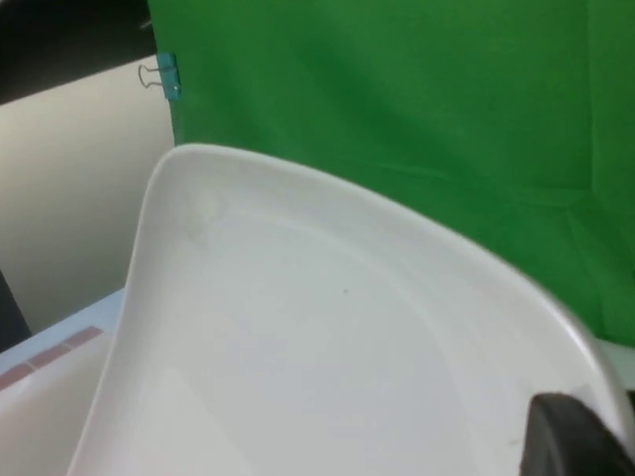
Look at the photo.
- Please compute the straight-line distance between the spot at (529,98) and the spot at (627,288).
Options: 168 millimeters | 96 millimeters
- 96 millimeters
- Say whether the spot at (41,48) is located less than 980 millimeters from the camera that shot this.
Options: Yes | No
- Yes
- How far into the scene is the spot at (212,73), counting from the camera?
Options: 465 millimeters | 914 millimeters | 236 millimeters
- 465 millimeters
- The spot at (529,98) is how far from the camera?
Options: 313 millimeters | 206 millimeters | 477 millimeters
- 313 millimeters
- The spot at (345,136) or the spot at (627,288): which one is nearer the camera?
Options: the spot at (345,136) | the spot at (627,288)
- the spot at (627,288)
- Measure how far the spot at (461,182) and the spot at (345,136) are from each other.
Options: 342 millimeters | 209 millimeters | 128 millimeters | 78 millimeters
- 78 millimeters
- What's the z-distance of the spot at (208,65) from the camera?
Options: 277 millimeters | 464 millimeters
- 464 millimeters
